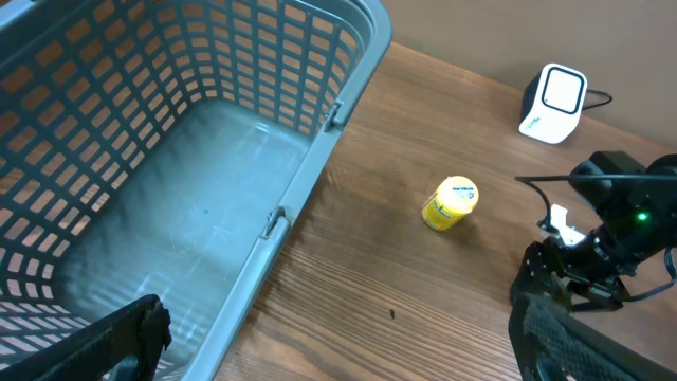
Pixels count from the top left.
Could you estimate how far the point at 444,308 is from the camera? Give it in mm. The camera is 501 mm from the point at 444,308.
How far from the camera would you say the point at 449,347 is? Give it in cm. The camera is 47.8 cm from the point at 449,347.
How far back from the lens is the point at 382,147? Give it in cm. Roughly 61.3 cm from the viewpoint.
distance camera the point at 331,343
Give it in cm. About 46.0 cm.
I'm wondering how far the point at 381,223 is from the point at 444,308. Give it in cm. Somewhere around 15.6 cm.
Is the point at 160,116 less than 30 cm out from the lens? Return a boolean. False
